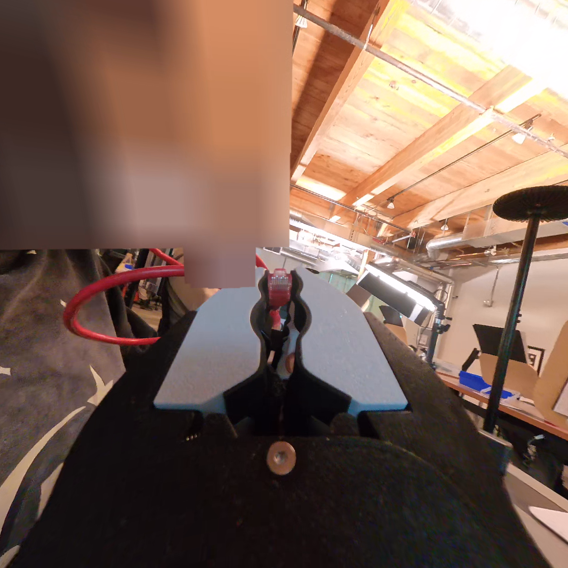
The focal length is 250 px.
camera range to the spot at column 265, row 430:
13.4 centimeters
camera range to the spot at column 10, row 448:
13.5 centimeters
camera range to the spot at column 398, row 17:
178.5 centimeters
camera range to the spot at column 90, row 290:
11.5 centimeters
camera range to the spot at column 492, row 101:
224.0 centimeters
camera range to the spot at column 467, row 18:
136.5 centimeters
